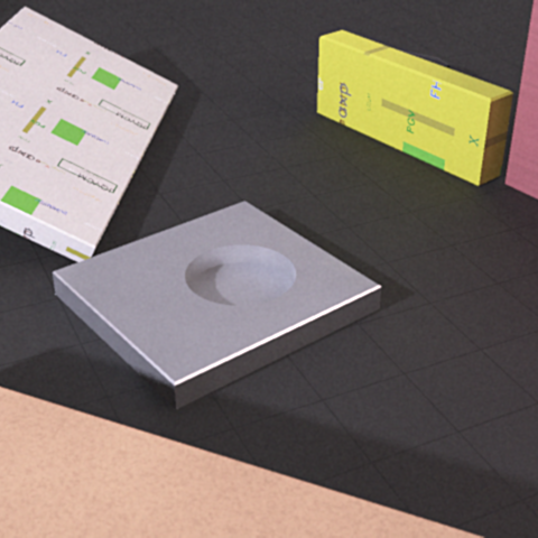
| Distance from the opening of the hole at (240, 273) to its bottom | 0.006 m |
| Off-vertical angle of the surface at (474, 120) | 0 deg |
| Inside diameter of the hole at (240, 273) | 0.033 m |
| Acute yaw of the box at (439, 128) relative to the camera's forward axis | 40 deg |
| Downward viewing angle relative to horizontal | 33 deg |
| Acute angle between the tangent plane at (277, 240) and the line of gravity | 90 deg |
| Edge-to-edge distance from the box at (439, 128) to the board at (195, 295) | 0.080 m |
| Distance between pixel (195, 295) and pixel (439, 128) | 0.128 m |
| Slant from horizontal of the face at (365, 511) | 0 deg |
